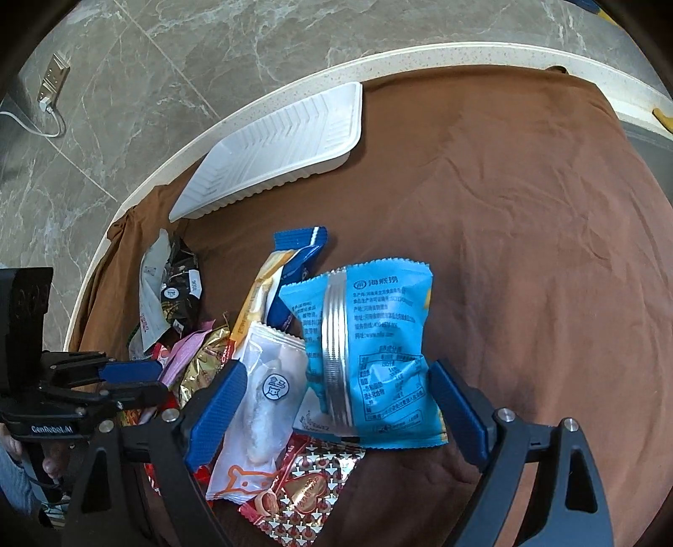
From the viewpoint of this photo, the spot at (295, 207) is 23.4 centimeters away.
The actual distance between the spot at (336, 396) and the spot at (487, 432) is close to 6.3 centimeters.
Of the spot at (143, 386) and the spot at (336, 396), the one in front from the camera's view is the spot at (336, 396).
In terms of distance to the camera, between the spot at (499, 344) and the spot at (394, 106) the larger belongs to the spot at (394, 106).
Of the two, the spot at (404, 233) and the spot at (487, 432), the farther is the spot at (404, 233).
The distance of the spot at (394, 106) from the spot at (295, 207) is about 18.3 centimeters.
